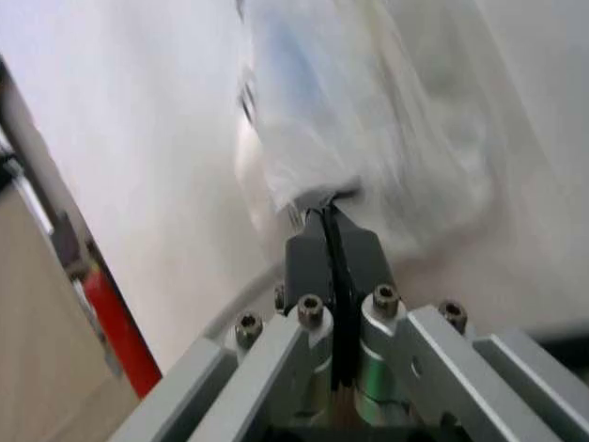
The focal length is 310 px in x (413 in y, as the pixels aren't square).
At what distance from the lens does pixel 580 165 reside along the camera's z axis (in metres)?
0.318

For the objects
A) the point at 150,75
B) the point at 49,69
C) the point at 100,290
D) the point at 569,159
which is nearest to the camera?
the point at 569,159

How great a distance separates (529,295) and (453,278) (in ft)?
0.280

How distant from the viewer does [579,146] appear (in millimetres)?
314

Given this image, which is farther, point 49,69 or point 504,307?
point 49,69

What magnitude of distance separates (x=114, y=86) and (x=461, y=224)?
2.200ft

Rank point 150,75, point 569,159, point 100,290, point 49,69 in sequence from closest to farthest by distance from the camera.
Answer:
1. point 569,159
2. point 150,75
3. point 49,69
4. point 100,290

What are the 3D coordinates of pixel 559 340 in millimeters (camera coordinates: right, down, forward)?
(326, 111, 373)

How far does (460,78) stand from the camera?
33.7 cm

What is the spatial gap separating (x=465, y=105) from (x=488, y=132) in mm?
34

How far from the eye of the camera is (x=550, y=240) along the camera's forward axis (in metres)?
0.349

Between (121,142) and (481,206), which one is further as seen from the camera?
(121,142)

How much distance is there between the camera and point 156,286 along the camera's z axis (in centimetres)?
77.2

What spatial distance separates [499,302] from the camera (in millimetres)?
392

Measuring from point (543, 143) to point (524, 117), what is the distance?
0.098 feet

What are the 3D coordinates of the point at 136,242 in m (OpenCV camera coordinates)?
(-0.394, 0.039, 0.756)

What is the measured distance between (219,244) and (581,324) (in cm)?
55.5

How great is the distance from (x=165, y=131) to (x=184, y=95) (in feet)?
0.266

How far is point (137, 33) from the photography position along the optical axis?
22.01 inches

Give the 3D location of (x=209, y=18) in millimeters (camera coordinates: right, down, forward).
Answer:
(-134, -240, 479)

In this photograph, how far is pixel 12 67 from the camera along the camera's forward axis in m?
0.807

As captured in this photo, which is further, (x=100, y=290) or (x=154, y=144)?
(x=100, y=290)

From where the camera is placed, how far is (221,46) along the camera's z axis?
483 mm
